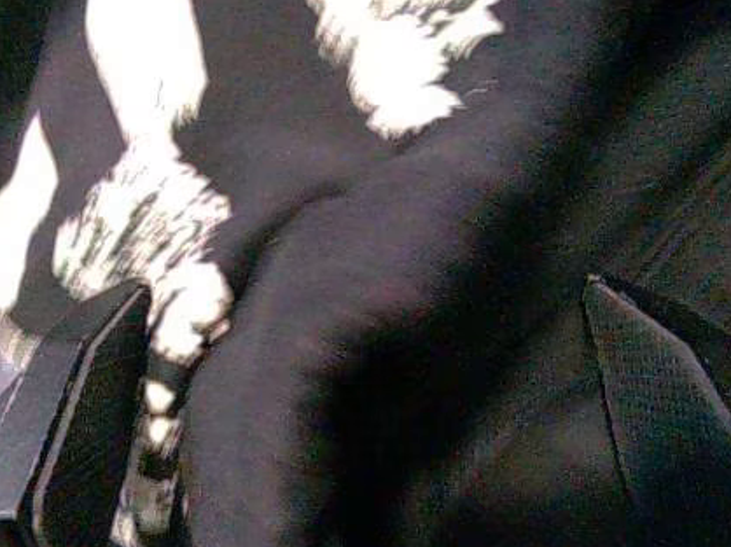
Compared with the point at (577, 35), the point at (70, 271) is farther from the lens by 41 mm.
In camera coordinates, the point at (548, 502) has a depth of 110 mm.
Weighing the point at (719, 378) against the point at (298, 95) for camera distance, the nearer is the point at (719, 378).
